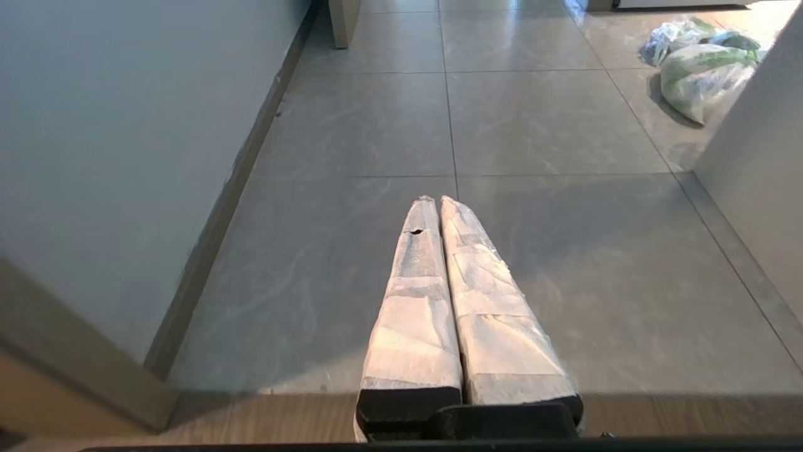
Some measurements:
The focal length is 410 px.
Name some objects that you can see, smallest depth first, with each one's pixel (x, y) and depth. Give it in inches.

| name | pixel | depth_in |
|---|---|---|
| translucent plastic bag | [702, 82] | 49.1 |
| translucent plastic bag | [671, 36] | 58.6 |

